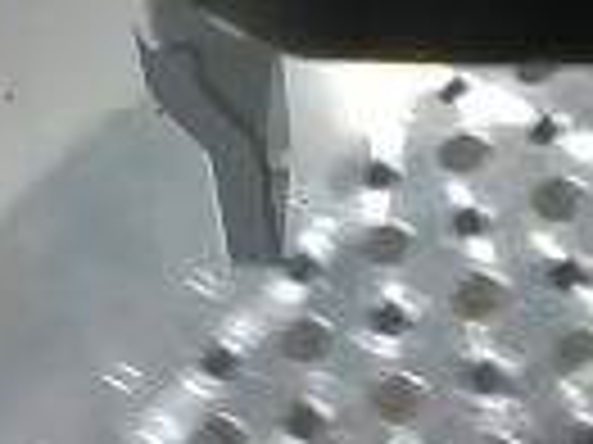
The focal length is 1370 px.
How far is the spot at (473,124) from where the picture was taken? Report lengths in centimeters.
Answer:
around 22.4 centimeters
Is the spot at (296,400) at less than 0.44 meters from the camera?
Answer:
yes
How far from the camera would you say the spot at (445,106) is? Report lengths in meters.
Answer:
around 0.228 meters
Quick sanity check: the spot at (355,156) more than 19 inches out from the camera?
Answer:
no
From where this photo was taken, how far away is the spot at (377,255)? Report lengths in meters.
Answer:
around 0.217 meters
